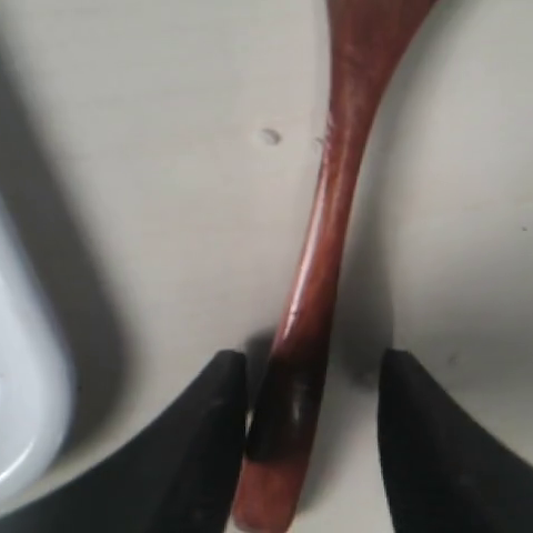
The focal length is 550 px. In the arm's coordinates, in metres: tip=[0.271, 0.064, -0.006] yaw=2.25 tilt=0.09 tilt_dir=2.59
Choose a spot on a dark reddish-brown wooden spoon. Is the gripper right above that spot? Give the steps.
Dark reddish-brown wooden spoon: at (371, 30)
Going straight down, the gripper lands at: (317, 389)
Offset right in the picture: about 0.008 m
Offset up in the picture: about 0.074 m
Picture right, in the arm's axes = (cos(yaw), sin(yaw)) = (cos(2.25), sin(2.25)) = (-0.628, 0.778)
Picture up, in the arm's axes = (-sin(yaw), cos(yaw)) = (-0.778, -0.628)
Move = offset right * picture right + offset up * picture up = 0.008 * (-0.628, 0.778) + 0.074 * (-0.778, -0.628) = (-0.063, -0.040) m
New position = tip + move = (0.271, 0.064) + (-0.063, -0.040) = (0.208, 0.024) m
Length of the move = sqrt((-0.063)^2 + (-0.040)^2) = 0.075 m
Lined up (within 0.02 m)? 0.075 >= 0.02, so no
